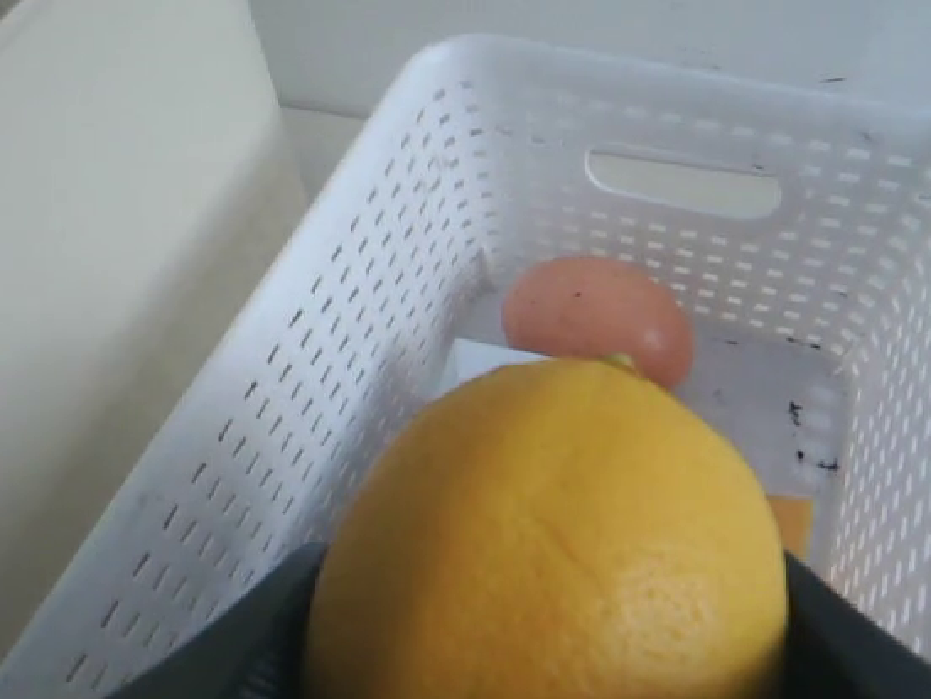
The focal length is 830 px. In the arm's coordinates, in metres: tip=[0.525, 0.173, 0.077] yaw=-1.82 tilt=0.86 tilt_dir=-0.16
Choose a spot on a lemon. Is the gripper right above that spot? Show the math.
Lemon: at (548, 591)
Going straight down, the gripper lands at: (547, 606)
Offset right in the image ≈ 0.003 m
Offset up in the image ≈ -0.008 m
Image right, in the arm's axes = (cos(yaw), sin(yaw)) = (cos(-1.82), sin(-1.82)) = (-0.247, -0.969)
Image up, in the arm's axes = (-sin(yaw), cos(yaw)) = (0.969, -0.247)
Move = offset right * image right + offset up * image up = 0.003 * (-0.247, -0.969) + (-0.008) * (0.969, -0.247) = (-0.008, -0.001) m
Target = tip + move = (0.525, 0.173) + (-0.008, -0.001) = (0.517, 0.172) m
Length of the move = sqrt((-0.008)^2 + (-0.001)^2) = 0.008 m
Lined up (within 0.02 m)? 0.008 < 0.02, so yes
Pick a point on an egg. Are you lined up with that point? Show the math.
Egg: at (594, 314)
Going straight down, the gripper lands at: (547, 606)
Offset right in the image ≈ 0.009 m
Offset up in the image ≈ 0.096 m
Image right, in the arm's axes = (cos(yaw), sin(yaw)) = (cos(-1.82), sin(-1.82)) = (-0.247, -0.969)
Image up, in the arm's axes = (-sin(yaw), cos(yaw)) = (0.969, -0.247)
Move = offset right * image right + offset up * image up = 0.009 * (-0.247, -0.969) + 0.096 * (0.969, -0.247) = (0.091, -0.032) m
Target = tip + move = (0.525, 0.173) + (0.091, -0.032) = (0.616, 0.141) m
Length of the move = sqrt(0.091^2 + (-0.032)^2) = 0.096 m
Lined up (within 0.02 m)? 0.096 >= 0.02, so no
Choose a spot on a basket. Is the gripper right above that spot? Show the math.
Basket: at (339, 338)
Going straight down, the gripper lands at: (547, 606)
Offset right in the image ≈ -0.055 m
Offset up in the image ≈ 0.078 m
Image right, in the arm's axes = (cos(yaw), sin(yaw)) = (cos(-1.82), sin(-1.82)) = (-0.247, -0.969)
Image up, in the arm's axes = (-sin(yaw), cos(yaw)) = (0.969, -0.247)
Move = offset right * image right + offset up * image up = -0.055 * (-0.247, -0.969) + 0.078 * (0.969, -0.247) = (0.089, 0.034) m
Target = tip + move = (0.525, 0.173) + (0.089, 0.034) = (0.614, 0.207) m
Length of the move = sqrt(0.089^2 + 0.034^2) = 0.095 m
Lined up (within 0.02 m)? 0.095 >= 0.02, so no
